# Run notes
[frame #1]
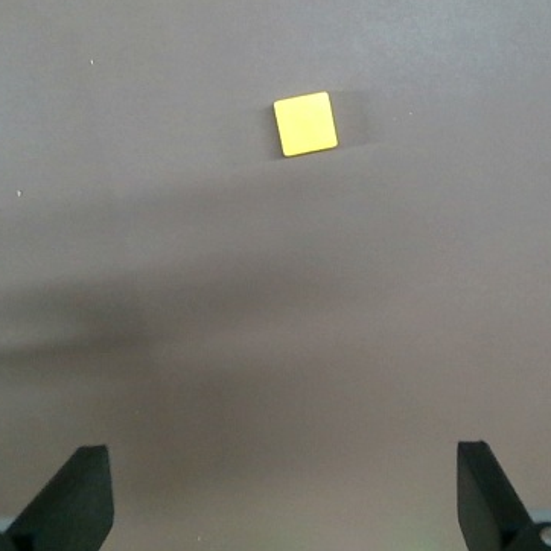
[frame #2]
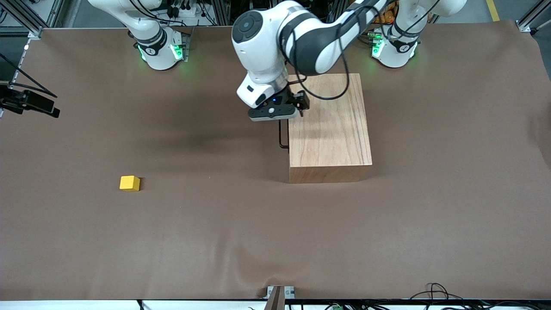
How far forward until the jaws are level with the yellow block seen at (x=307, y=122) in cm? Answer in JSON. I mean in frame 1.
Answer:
{"value_cm": 38.9}
